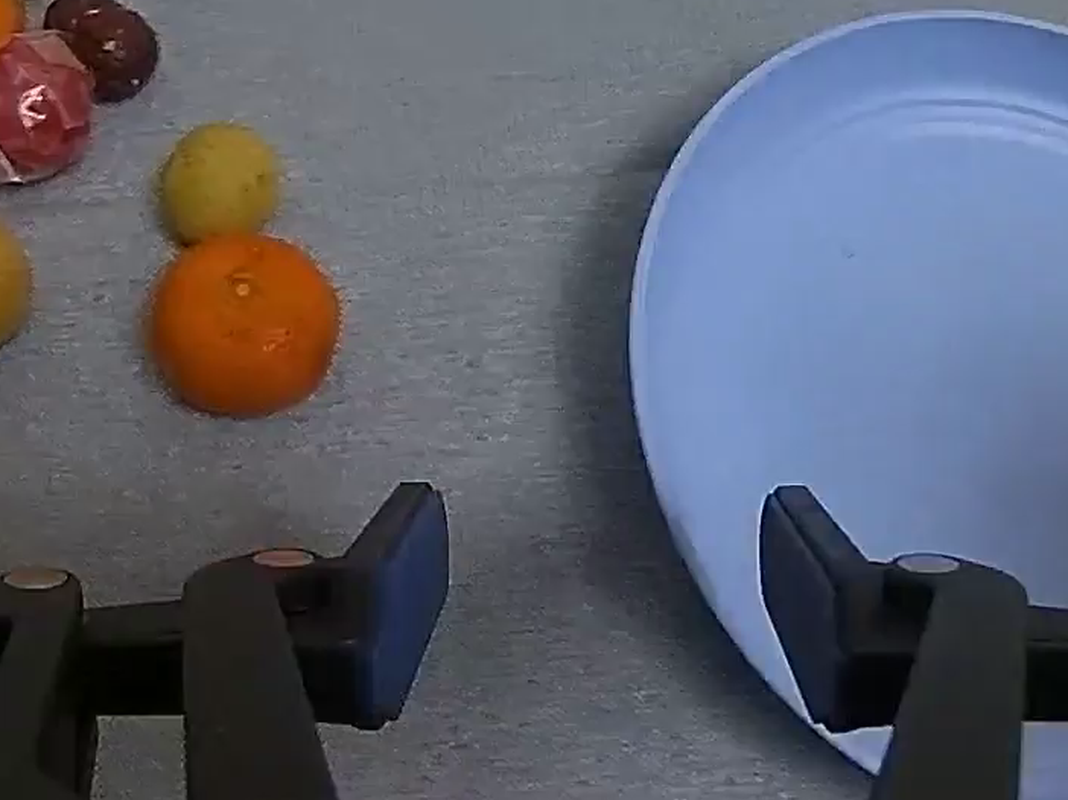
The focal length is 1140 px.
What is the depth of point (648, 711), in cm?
20.2
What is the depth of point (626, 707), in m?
0.202
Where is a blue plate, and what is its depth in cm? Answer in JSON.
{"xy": [977, 280], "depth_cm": 26.3}
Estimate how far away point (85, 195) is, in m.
0.244
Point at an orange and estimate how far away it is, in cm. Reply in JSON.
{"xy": [242, 327], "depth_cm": 20.8}
